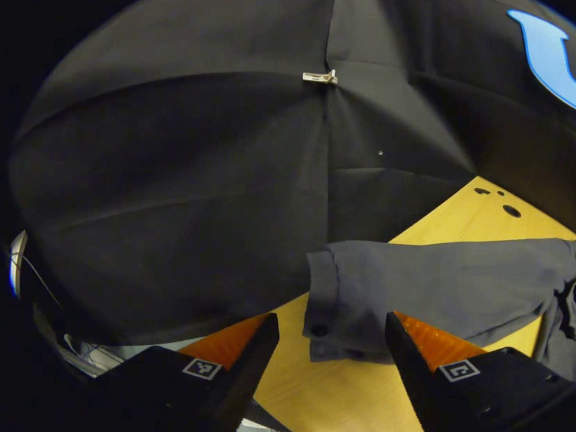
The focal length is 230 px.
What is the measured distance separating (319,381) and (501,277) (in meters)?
0.284

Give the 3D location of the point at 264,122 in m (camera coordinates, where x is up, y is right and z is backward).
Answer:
(0.252, -0.066, -0.496)

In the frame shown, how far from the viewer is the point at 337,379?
0.146 m

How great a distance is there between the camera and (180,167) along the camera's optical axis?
471mm

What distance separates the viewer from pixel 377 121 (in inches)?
21.40

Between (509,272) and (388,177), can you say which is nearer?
(509,272)

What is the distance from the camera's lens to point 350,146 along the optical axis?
0.586 meters

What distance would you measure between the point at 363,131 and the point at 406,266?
0.482 m

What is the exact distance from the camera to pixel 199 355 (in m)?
0.086

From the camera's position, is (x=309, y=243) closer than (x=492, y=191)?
No

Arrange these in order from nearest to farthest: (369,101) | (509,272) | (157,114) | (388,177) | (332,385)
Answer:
1. (332,385)
2. (509,272)
3. (157,114)
4. (369,101)
5. (388,177)

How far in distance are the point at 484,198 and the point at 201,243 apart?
0.763m

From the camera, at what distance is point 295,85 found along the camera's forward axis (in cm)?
47.0

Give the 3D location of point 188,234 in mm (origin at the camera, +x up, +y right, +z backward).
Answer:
(-55, -275, -571)

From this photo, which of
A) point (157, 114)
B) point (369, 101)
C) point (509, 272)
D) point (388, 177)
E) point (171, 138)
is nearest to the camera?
point (509, 272)

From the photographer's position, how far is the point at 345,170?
0.614 m

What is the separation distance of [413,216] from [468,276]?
486 millimetres

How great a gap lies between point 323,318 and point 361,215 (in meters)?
0.565

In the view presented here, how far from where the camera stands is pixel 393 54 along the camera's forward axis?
1.383 feet

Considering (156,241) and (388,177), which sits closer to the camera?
(156,241)

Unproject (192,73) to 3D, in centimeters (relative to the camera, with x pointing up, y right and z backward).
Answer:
(33.4, -22.5, -35.6)

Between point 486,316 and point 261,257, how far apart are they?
0.611m

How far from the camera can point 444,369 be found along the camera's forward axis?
0.181 feet
